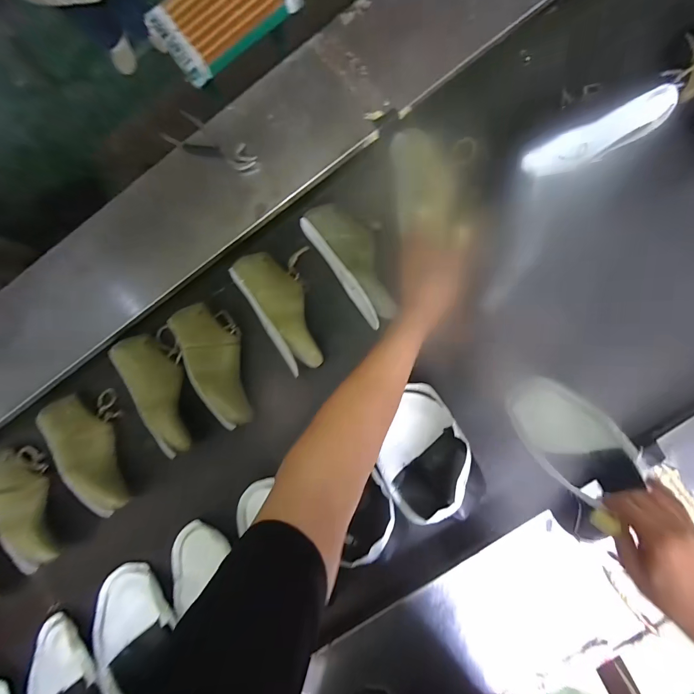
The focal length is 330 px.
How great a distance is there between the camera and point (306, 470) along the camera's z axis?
313mm

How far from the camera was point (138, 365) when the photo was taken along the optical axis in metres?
0.637

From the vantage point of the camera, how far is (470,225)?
59.8 centimetres

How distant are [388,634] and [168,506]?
460mm

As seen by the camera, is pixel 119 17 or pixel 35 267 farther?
pixel 119 17

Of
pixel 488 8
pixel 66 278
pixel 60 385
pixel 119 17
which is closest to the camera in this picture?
pixel 488 8

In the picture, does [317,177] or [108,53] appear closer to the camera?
[317,177]

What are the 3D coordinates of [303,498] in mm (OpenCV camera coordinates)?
(-39, 140, 301)

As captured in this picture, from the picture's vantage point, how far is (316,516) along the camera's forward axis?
0.299 m

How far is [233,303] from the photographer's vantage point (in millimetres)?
648

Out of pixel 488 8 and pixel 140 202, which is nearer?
pixel 488 8

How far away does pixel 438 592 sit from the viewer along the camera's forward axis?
0.527 m

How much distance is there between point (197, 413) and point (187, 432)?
3.9 centimetres

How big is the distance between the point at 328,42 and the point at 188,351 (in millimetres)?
619

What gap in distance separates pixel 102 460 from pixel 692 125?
3.912 feet

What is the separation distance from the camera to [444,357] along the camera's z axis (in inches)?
25.24

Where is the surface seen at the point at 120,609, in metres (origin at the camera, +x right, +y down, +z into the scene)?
(-0.451, 0.525, 0.660)

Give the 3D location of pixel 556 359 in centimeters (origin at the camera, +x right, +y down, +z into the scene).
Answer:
(38.4, 2.4, 58.7)

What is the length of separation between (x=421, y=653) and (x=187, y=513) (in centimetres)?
47.2

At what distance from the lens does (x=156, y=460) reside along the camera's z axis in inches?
25.86

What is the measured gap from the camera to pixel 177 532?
25.26 inches

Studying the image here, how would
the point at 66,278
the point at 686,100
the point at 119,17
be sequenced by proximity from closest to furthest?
the point at 686,100 → the point at 66,278 → the point at 119,17

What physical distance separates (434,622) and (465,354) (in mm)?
450
